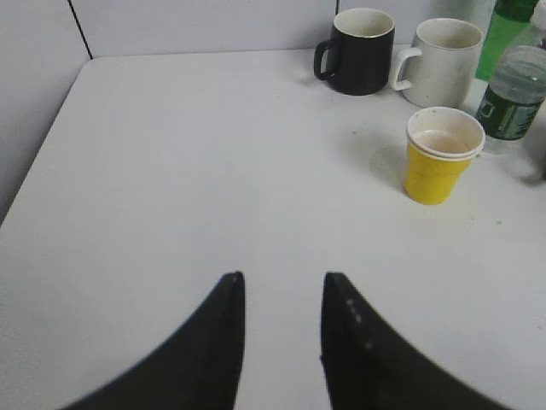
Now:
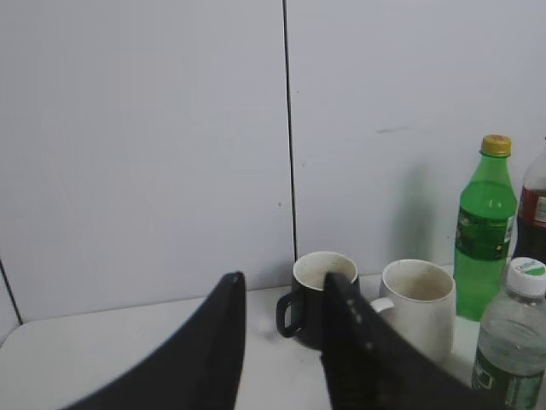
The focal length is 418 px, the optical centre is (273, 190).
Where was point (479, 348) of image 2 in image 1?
[489, 84]
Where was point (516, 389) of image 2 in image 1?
[511, 116]
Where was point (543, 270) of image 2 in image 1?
out of view
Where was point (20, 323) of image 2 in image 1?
[91, 57]
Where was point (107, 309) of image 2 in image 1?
[163, 54]
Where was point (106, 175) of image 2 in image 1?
out of view
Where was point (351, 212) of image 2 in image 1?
out of view
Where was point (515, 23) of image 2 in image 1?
out of view
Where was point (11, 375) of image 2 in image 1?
[92, 93]
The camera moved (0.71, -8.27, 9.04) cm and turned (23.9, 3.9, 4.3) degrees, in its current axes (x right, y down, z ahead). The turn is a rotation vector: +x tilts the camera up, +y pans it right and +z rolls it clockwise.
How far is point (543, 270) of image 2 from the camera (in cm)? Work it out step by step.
Match in image 1: out of view, so can't triangulate
Depth ≈ 36.4 cm
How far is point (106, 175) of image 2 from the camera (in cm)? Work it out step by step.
Match in image 1: out of view, so can't triangulate
Depth ≈ 53.4 cm
